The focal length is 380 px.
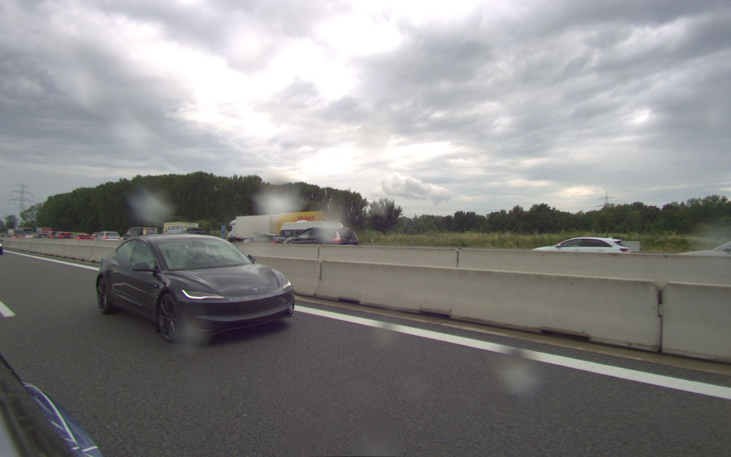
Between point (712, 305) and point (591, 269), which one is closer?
point (712, 305)

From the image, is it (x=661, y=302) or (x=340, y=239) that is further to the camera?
(x=340, y=239)

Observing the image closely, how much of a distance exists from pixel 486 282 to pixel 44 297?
394 inches

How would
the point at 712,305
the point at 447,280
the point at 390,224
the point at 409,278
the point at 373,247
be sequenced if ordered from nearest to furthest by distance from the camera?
the point at 712,305
the point at 447,280
the point at 409,278
the point at 373,247
the point at 390,224

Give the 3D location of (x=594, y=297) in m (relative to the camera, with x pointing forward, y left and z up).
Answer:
(5.02, -3.10, -0.90)

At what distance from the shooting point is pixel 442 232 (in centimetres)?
7311

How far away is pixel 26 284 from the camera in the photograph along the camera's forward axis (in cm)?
1151

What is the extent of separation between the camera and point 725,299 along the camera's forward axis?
4217 mm

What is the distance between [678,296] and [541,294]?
1485 millimetres

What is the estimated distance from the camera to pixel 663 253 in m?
8.16

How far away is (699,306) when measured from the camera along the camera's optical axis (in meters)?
4.34

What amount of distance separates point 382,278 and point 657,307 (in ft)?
13.7

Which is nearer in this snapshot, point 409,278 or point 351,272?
point 409,278

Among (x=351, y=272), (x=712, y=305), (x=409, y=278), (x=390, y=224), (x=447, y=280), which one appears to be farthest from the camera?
(x=390, y=224)

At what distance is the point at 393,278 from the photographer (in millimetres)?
7182

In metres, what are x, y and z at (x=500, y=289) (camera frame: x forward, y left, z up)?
(5.81, -2.16, -0.92)

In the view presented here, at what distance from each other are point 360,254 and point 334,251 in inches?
50.8

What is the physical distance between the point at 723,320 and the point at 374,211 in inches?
2672

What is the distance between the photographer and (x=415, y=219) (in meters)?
69.8

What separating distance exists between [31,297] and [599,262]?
13389mm

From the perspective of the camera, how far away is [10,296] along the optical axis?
910cm

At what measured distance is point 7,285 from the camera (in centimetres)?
1142

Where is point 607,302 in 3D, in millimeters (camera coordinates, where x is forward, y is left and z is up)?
(4937, -3218, -954)
